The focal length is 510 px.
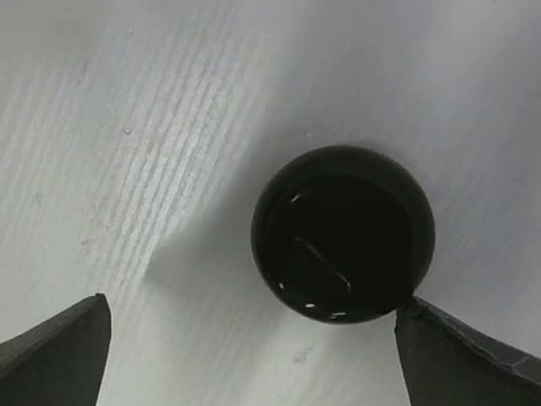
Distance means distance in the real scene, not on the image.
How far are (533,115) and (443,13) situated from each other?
0.116 ft

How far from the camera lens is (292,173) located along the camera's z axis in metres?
0.138

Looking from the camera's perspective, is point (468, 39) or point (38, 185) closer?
point (468, 39)

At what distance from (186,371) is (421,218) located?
93 mm

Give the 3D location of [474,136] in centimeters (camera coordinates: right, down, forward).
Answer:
(5.5, -1.8, 14.0)

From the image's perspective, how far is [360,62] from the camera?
0.462 feet

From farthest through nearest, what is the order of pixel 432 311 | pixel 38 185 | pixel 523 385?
1. pixel 38 185
2. pixel 432 311
3. pixel 523 385

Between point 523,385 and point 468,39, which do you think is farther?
point 468,39

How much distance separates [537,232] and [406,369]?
53 mm

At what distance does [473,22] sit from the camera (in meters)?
0.135

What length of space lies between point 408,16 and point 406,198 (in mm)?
47

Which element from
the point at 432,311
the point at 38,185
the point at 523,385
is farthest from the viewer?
the point at 38,185

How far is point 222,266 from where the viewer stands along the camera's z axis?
0.521ft

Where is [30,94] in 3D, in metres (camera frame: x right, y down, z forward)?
(-0.073, -0.033, 0.157)

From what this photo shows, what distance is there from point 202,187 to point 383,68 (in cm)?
6.1

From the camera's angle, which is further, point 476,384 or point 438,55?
point 438,55

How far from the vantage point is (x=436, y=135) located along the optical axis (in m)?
0.142

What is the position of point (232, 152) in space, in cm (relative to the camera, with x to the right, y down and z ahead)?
(-1.1, -1.4, 15.1)

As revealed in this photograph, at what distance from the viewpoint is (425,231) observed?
132 millimetres

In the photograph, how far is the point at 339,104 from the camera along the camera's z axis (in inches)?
5.66

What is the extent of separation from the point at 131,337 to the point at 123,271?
0.024 m

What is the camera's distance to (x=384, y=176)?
5.20 inches

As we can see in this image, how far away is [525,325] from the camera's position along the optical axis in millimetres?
148
